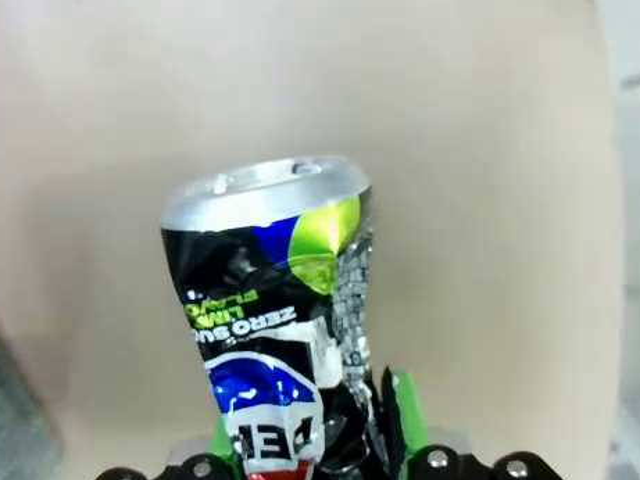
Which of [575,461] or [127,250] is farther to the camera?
[575,461]

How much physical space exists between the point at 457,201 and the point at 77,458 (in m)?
0.20

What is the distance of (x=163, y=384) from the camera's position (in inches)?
7.77

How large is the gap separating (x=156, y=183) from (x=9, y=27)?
0.278ft

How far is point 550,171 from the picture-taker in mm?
179

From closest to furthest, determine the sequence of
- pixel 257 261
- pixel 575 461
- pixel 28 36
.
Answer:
pixel 257 261
pixel 28 36
pixel 575 461

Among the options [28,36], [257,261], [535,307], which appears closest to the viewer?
[257,261]

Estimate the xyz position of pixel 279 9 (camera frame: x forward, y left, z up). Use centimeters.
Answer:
(15.8, 1.2, 7.7)

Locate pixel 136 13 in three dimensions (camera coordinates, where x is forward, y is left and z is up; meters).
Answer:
(0.155, 0.061, 0.079)

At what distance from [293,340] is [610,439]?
21.6cm

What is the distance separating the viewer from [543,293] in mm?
194

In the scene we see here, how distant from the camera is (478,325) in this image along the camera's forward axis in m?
0.20

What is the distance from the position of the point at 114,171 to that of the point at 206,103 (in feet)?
0.14

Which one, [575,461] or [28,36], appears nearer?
[28,36]

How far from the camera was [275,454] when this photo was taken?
105 millimetres

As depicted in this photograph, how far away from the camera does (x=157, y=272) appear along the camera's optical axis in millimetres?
183

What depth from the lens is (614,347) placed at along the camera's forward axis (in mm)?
205

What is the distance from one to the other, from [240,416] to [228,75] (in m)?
0.11

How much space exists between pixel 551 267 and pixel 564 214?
2.2 cm

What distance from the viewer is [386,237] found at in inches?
7.21

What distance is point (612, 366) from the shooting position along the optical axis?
0.21 meters

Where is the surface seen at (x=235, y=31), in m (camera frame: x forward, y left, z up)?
(0.159, 0.027, 0.070)

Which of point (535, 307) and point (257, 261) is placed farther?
point (535, 307)
